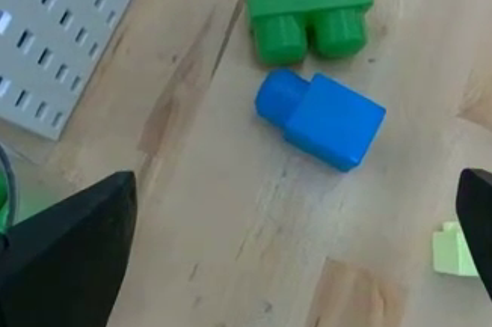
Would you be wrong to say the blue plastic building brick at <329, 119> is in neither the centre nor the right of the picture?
Yes.

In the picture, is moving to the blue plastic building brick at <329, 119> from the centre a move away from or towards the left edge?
Away from.

